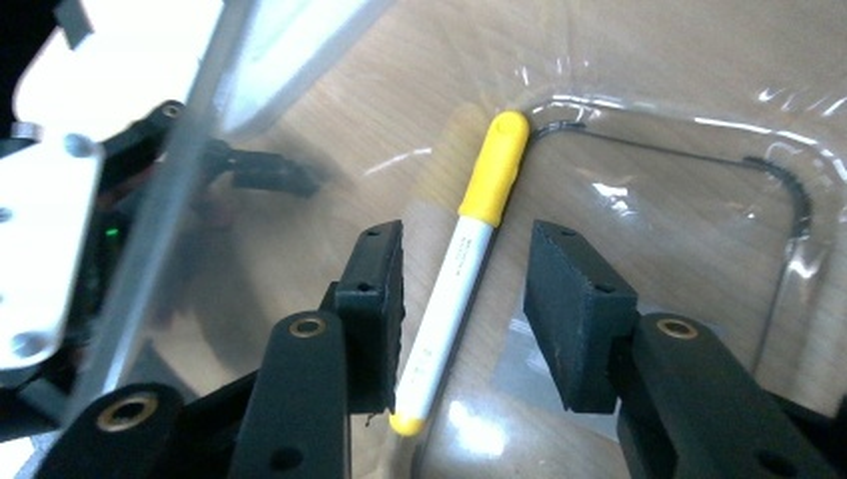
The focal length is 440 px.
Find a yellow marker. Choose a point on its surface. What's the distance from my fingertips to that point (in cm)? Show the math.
Where the fingertips would meet: pixel (457, 264), depth ≈ 11.2 cm
Yellow marker: pixel (498, 162), depth ≈ 17.4 cm
Forward = object depth − fingertip depth = 17.4 − 11.2 = 6.2 cm
Right of the fingertips ≈ 2.1 cm
Down from the fingertips ≈ -3.7 cm
Total distance = √(forward² + right² + down²) = √(6.2² + 2.1² + (-3.7)²) = 7.5 cm
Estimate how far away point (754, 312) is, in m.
0.15
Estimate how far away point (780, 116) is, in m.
0.16
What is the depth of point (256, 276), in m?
0.23
